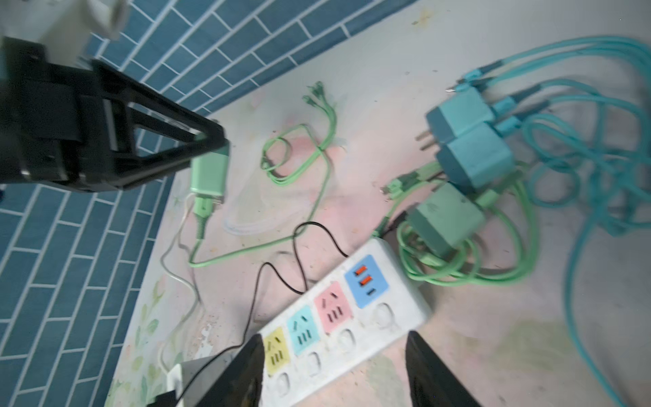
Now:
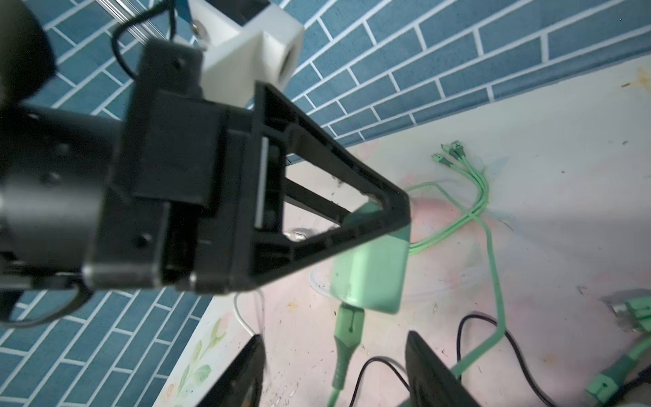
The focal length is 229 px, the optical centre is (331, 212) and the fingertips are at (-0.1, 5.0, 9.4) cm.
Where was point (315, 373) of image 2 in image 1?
[234, 291]
